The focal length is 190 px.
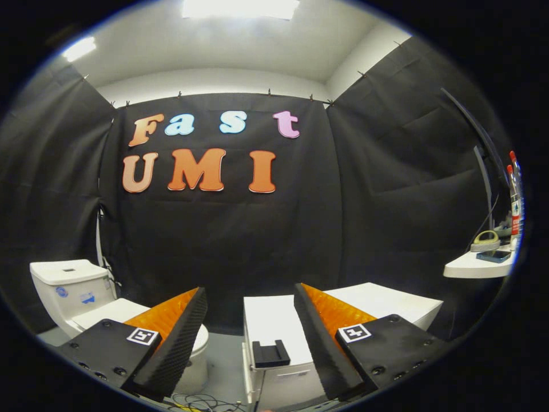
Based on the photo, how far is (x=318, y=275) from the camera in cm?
115.4

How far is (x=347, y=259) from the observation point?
1158 millimetres

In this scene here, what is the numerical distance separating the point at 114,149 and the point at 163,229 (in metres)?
0.938

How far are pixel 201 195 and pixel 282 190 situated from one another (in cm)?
51.3

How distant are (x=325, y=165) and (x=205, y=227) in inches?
36.33

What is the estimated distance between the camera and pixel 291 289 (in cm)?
113.1

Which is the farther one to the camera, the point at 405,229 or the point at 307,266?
the point at 307,266

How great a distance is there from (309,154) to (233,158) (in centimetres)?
51.6

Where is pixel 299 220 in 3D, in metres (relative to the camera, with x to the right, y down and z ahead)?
(0.163, 0.105, 1.179)

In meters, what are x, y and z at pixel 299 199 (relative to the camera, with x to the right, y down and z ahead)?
(0.164, -0.045, 1.197)

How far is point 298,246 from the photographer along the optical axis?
115.7 cm

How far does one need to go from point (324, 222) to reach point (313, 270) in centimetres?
37.3

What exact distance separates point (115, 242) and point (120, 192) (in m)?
0.481

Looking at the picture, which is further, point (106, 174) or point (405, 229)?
point (106, 174)

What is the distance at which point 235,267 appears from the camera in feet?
3.598

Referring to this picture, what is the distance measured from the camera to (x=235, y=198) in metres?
1.142

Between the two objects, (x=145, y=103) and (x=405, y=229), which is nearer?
(x=405, y=229)

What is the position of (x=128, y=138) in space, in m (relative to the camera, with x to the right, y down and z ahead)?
(-1.166, -0.664, 1.101)

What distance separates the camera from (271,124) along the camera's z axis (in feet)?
4.097

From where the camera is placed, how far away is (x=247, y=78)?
4.781ft

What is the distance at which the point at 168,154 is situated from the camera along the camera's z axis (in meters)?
1.125
